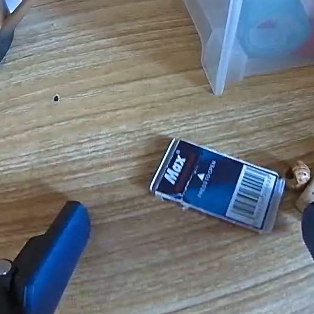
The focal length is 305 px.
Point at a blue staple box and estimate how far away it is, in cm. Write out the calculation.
Location: (218, 189)
Endpoints: (158, 165), (279, 205)
Size in the image = √((279 - 158)² + (205 - 165)²) = 127 px
True size ≈ 5.4 cm
Depth = focal length · true size / size in the image = 305 · 5.4 / 127 = 13.0 cm
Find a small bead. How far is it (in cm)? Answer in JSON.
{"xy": [299, 173], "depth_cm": 12.8}
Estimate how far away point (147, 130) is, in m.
0.144
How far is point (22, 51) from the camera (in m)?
0.170
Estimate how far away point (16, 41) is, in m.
0.174
